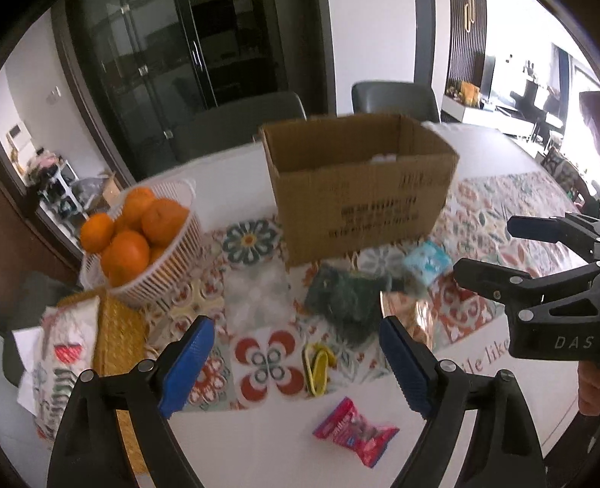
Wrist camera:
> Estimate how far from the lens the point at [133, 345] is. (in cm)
24.4cm.
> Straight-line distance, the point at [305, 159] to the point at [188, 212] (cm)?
19.9cm.
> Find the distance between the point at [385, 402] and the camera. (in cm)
20.9cm.
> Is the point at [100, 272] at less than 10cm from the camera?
Nope.
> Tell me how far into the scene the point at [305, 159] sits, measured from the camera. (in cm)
35.7cm.
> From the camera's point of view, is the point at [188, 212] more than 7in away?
Yep.
